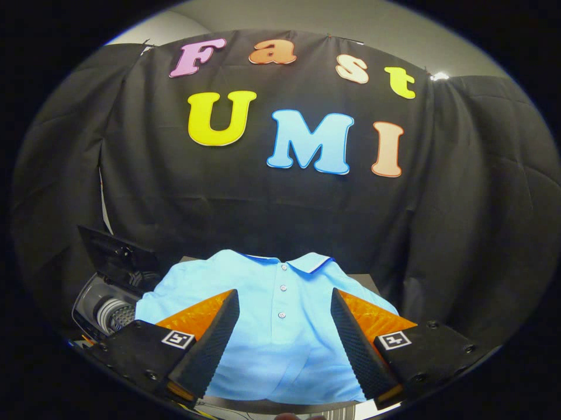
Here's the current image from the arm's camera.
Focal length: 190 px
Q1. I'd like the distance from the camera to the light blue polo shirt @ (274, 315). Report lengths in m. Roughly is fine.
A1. 0.21 m.

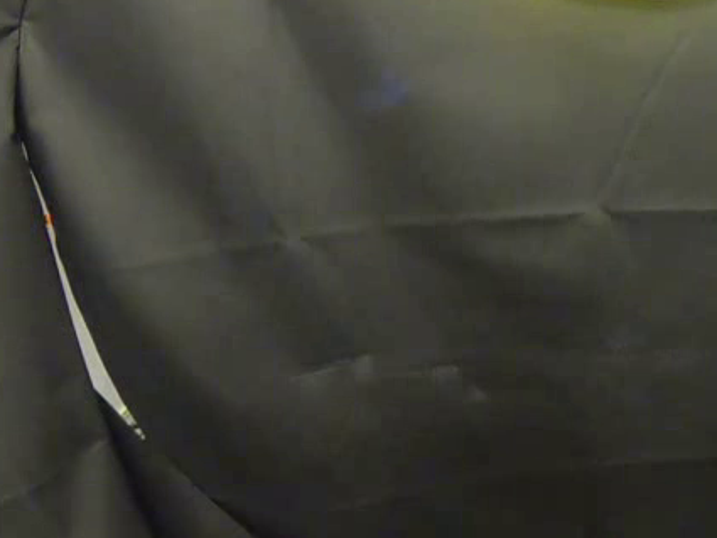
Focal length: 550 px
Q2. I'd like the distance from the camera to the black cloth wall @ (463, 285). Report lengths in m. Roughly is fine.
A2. 0.56 m.

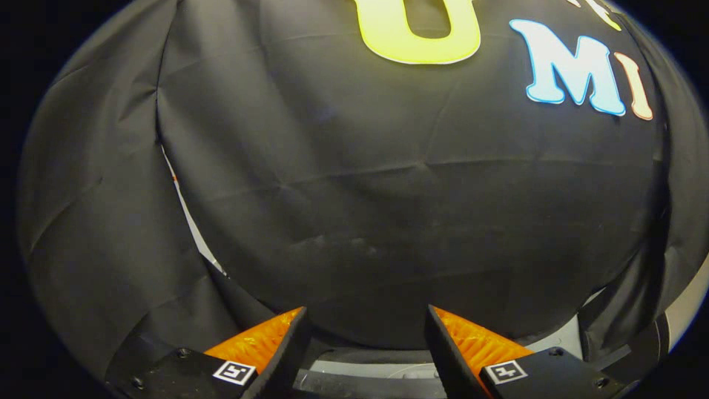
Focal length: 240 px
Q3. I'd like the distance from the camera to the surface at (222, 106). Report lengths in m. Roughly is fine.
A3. 0.43 m.

